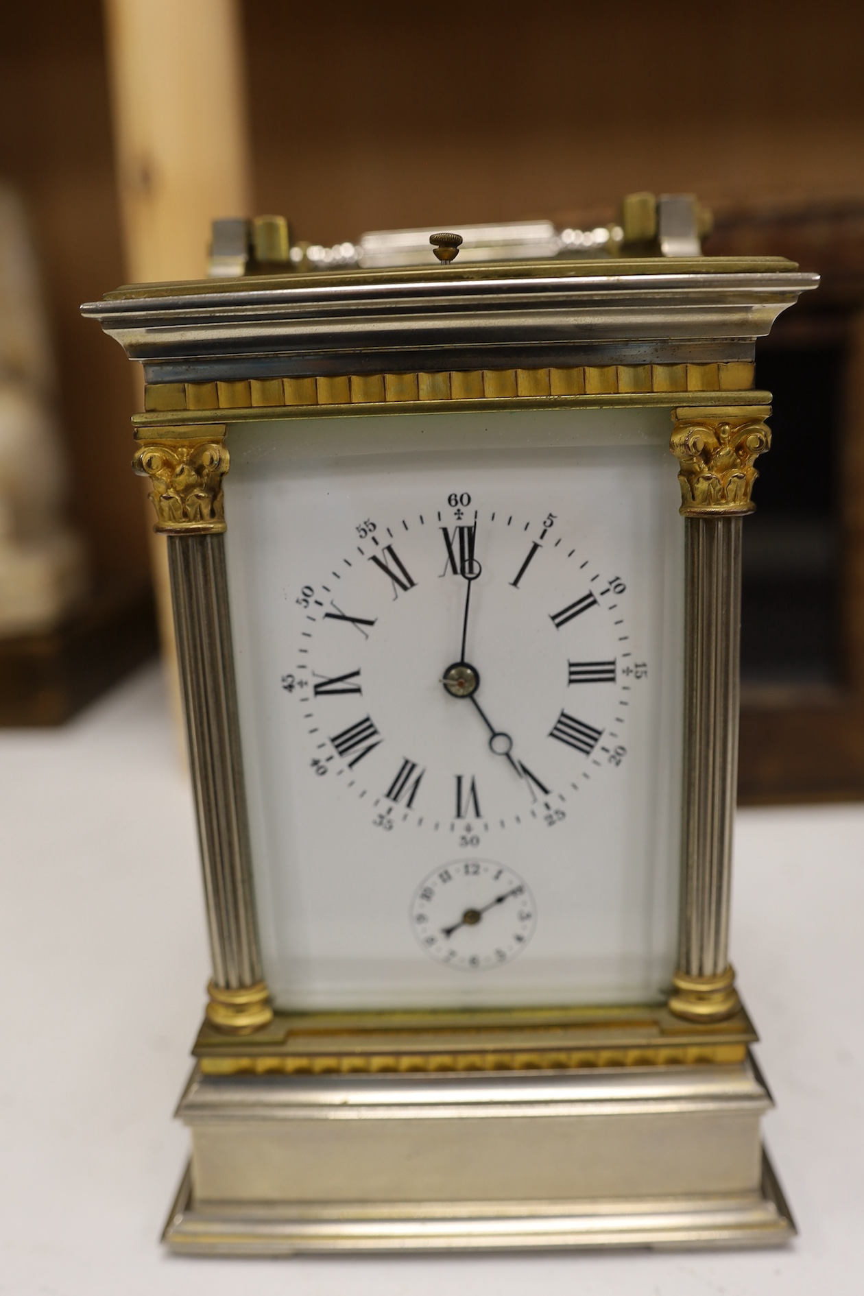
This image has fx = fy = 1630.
[request] Estimate the distance that separates the carriage clock near [464, 731] and the fluted column near [710, 691].
[A] 1 cm
[B] 2 cm
[C] 4 cm
[reply] C
[request] What distance is the fluted column near [710, 691] from the camera at?
[A] 26 cm
[B] 16 cm
[reply] A
[request] Estimate depth: the clock case.
[A] 39 cm
[B] 19 cm
[C] 27 cm
[reply] C
[request] From where this photo was taken, how far away is the carriage clock?
[A] 27 cm
[B] 42 cm
[reply] A
[request] Quick one: depth of the white enamel dial near [459, 700]?
[A] 15 cm
[B] 5 cm
[C] 9 cm
[D] 27 cm
[reply] D
[request] In this picture, how far from the camera is the silver-plated cornice?
[A] 18 cm
[B] 25 cm
[reply] B
